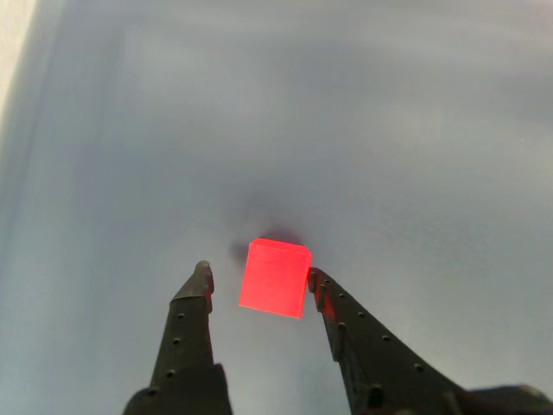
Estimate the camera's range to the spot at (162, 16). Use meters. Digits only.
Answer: 0.150
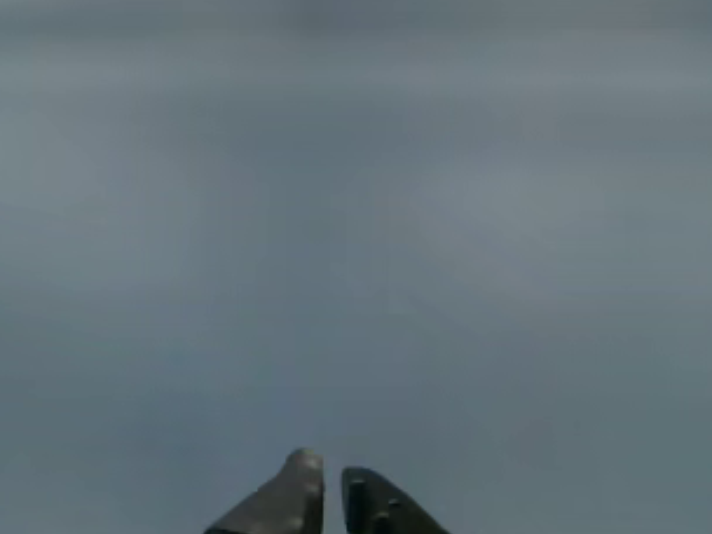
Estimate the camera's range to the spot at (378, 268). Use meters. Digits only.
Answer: 0.167
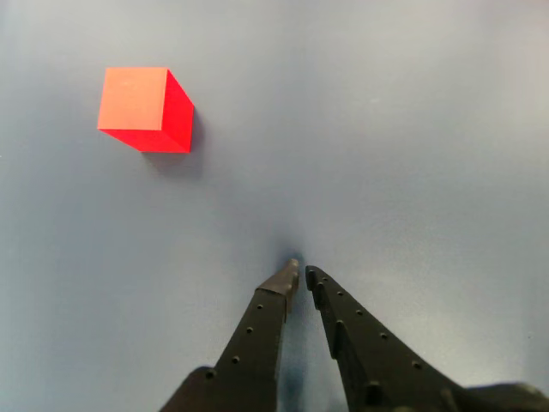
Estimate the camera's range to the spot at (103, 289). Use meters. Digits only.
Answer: 0.134
